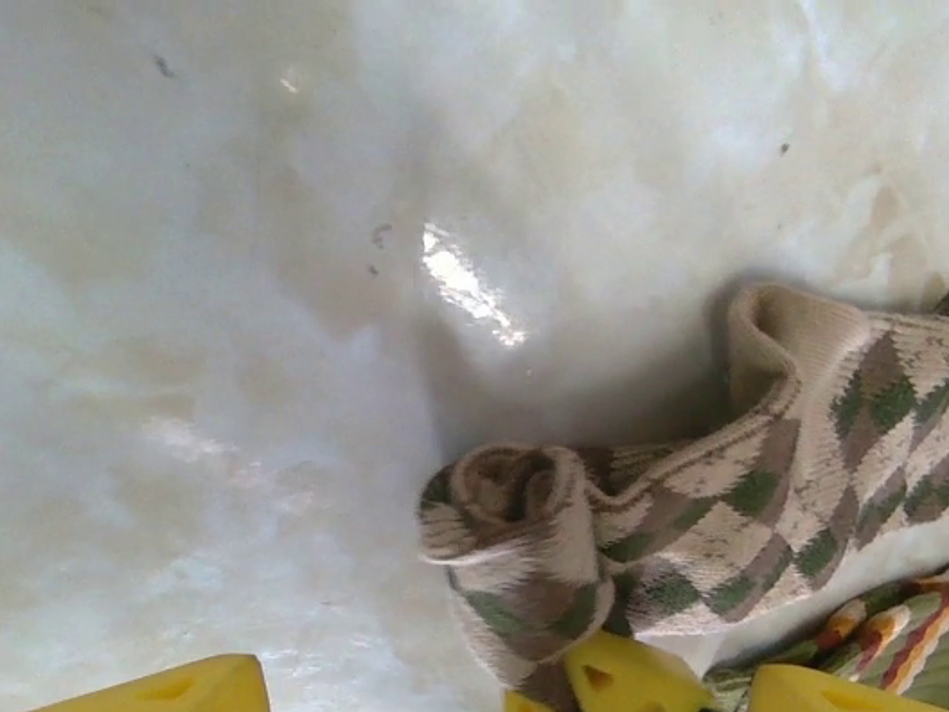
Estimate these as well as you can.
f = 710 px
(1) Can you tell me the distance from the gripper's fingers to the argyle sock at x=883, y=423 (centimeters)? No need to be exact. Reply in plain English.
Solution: Distance from the claw tips to the argyle sock at x=883, y=423 is estimated at 13 centimeters.
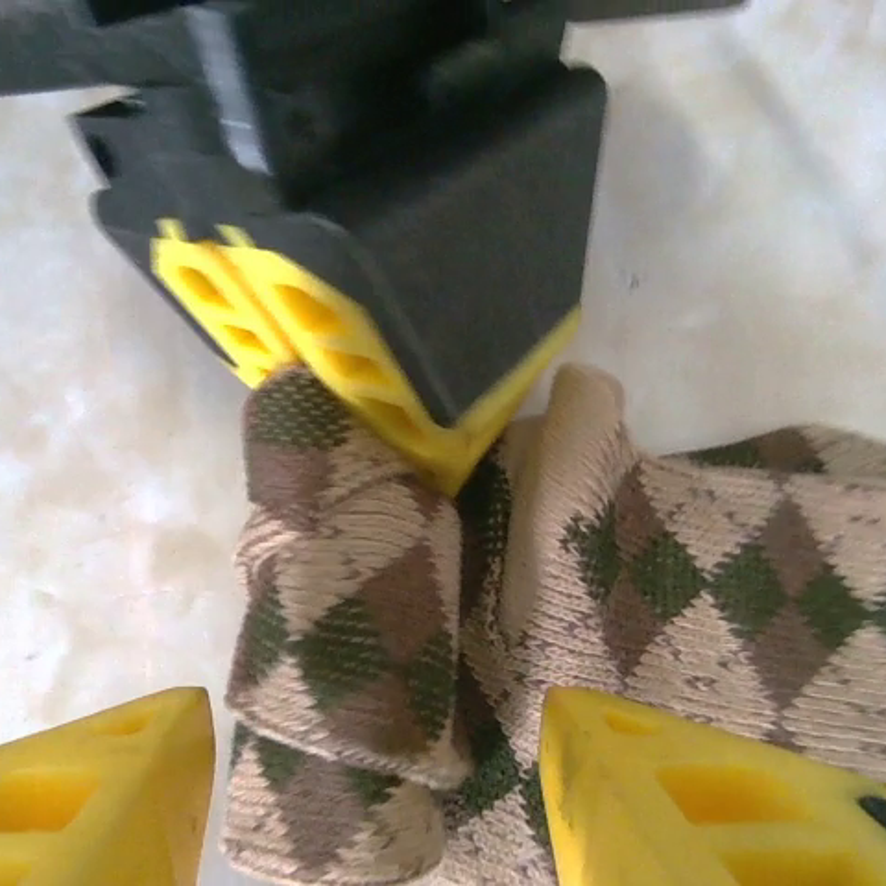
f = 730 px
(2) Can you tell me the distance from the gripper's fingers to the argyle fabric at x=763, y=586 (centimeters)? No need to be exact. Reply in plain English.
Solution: Distance from the claw tips to the argyle fabric at x=763, y=586 is estimated at 7 centimeters.
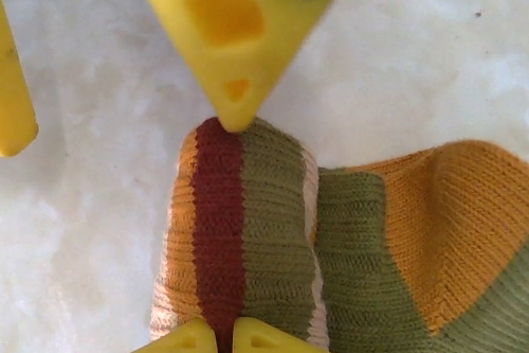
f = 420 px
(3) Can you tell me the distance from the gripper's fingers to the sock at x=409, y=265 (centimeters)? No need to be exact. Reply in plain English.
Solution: Distance from the claw tips to the sock at x=409, y=265 is estimated at 6 centimeters.
